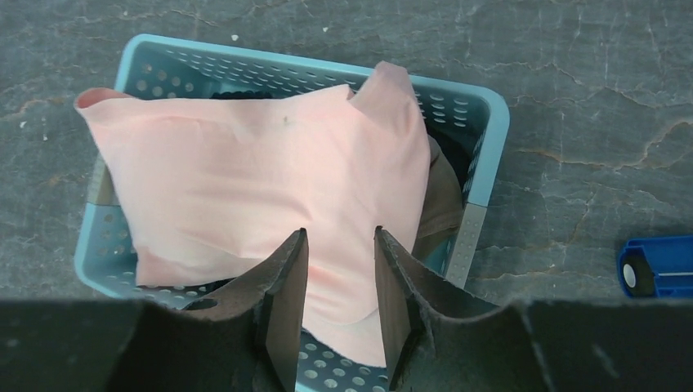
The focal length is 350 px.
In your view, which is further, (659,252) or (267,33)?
(267,33)

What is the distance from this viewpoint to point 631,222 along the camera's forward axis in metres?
0.244

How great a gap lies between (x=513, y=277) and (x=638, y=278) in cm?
7.4

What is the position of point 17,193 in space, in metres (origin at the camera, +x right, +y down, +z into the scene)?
(-0.417, -0.005, 0.446)

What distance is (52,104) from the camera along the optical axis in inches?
17.09

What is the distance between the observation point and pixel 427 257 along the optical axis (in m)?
0.247

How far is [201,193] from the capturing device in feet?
0.829

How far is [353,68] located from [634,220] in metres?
0.221

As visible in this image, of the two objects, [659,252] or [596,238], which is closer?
[659,252]

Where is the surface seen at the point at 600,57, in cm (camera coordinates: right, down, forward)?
(18.6, -10.2, 25.5)

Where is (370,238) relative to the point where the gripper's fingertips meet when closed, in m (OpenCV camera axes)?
(0.016, 0.007, 0.053)

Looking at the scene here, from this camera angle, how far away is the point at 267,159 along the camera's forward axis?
245mm

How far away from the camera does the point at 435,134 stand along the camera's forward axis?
0.277 m

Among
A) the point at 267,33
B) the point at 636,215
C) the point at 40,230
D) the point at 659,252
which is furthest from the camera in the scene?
the point at 40,230

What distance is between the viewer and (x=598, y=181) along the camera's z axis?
25.2 centimetres

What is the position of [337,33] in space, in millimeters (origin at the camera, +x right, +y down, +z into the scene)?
(-6, -148, 319)

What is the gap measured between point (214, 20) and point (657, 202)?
41.5cm

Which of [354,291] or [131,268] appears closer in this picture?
[354,291]

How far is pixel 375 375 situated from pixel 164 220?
0.191m

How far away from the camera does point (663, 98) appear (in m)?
0.243

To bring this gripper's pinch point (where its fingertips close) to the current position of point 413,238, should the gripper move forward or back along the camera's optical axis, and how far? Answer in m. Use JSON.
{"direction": "forward", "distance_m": 0.043}

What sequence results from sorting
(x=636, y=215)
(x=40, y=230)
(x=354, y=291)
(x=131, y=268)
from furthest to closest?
(x=40, y=230) > (x=131, y=268) > (x=636, y=215) > (x=354, y=291)

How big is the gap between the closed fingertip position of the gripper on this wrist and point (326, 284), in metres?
0.069

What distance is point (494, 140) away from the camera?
19.3 centimetres

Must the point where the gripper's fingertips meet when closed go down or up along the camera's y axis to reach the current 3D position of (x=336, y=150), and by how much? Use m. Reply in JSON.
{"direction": "up", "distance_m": 0.046}

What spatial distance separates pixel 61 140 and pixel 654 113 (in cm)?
59.0

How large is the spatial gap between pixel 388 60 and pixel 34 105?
454 mm
